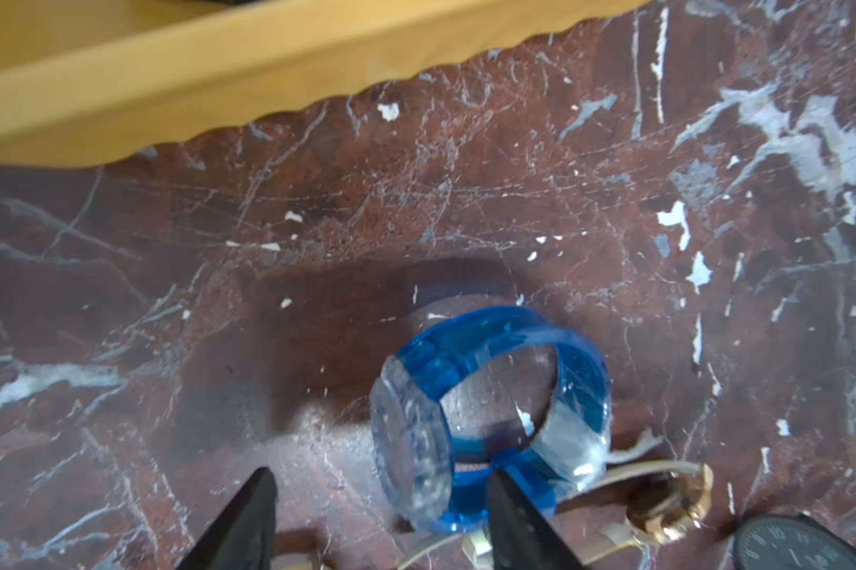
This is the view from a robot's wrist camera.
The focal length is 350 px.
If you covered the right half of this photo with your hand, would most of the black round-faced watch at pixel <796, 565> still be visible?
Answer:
no
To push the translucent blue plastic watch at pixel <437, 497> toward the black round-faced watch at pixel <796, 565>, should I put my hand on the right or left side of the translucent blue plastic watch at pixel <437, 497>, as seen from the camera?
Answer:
left
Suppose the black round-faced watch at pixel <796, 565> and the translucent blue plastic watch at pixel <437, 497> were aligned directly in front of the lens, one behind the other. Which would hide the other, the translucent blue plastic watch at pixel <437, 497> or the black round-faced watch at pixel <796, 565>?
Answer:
the translucent blue plastic watch
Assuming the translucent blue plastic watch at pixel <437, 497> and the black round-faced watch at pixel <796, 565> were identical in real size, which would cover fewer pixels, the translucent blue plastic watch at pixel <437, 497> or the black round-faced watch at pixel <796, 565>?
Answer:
the black round-faced watch
